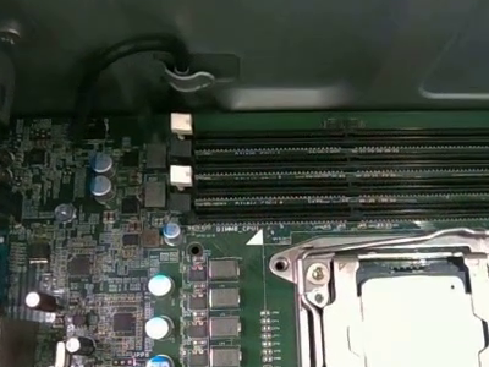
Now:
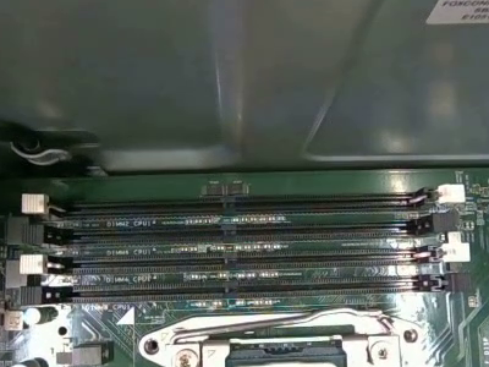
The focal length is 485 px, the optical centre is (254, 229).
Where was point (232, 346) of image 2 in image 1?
[361, 262]
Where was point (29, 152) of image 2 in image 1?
[181, 74]
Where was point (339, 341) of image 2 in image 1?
[460, 259]
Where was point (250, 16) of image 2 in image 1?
out of view
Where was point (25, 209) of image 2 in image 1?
[174, 126]
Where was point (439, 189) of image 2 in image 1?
out of view
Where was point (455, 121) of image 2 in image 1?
out of view
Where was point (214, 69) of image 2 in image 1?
out of view
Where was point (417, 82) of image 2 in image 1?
out of view
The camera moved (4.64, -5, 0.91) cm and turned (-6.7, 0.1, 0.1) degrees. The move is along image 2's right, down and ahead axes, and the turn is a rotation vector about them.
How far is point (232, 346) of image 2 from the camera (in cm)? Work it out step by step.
Same point in image 1: (361, 262)
Lens distortion: small
Without the rotation = (361, 262) rotated by (6.7, -0.1, -0.1) degrees = (360, 205)
Shift in y = 205 - 346 = -141 px
Pixels from centre = 205 - 229 = -24 px
Depth = (focal length × move down - pixels from centre × move ahead) / shift = (485 × (-5) - (-24) × 0.91) / (-141) = (-2425 - (-21.84)) / (-141) = -2403.16 / (-141) = 17.0 cm
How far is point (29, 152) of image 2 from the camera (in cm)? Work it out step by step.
Same point in image 1: (181, 74)
Lens distortion: small
Without the rotation = (181, 74) rotated by (6.7, -0.1, -0.1) degrees = (176, 9)
Shift in x = 176 - 29 = 147 px
Pixels from centre = 176 - 254 = -78 px
Depth = (focal length × move right - pixels from centre × move ahead) / shift = (485 × 4.64 - (-78) × 0.91) / 147 = (2250.4 - (-70.98)) / 147 = 2321.38 / 147 = 15.8 cm
